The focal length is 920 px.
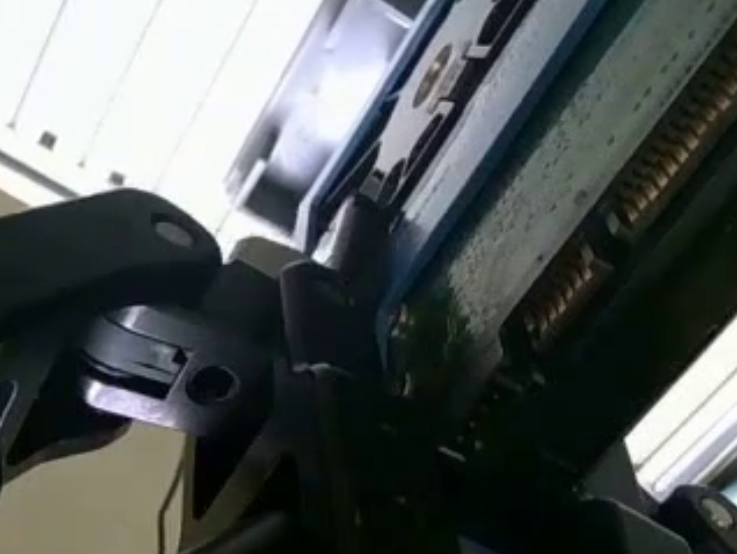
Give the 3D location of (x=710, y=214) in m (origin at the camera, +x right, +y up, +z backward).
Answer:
(0.033, 0.006, -0.089)

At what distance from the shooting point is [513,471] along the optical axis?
101mm

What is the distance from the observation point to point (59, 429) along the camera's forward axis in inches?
3.77

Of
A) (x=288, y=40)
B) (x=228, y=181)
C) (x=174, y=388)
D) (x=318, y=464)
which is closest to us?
(x=318, y=464)

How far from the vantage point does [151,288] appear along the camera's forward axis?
0.100 metres

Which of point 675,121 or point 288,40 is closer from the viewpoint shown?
point 675,121

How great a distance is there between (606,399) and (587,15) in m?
0.046

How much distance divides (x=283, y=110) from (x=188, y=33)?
0.195 feet

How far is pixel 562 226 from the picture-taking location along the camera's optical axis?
0.098 metres

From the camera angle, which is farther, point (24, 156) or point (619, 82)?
point (24, 156)

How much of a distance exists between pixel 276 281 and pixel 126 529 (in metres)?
1.710

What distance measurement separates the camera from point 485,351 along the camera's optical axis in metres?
0.102

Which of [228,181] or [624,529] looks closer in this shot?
[624,529]

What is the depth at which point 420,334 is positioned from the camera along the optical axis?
0.384ft

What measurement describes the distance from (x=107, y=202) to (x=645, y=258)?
60 mm

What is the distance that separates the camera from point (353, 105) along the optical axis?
0.467 m

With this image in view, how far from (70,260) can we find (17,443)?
0.019 meters

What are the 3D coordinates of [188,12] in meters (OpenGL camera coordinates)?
(-0.088, 0.130, -0.460)

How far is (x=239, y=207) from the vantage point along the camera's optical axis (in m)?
0.492

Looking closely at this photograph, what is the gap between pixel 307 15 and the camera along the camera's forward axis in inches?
18.00

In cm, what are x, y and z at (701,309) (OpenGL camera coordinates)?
(3.4, -0.3, -9.3)

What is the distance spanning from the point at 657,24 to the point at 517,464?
0.164 feet

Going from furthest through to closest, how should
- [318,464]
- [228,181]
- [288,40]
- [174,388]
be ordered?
[228,181] > [288,40] > [174,388] > [318,464]
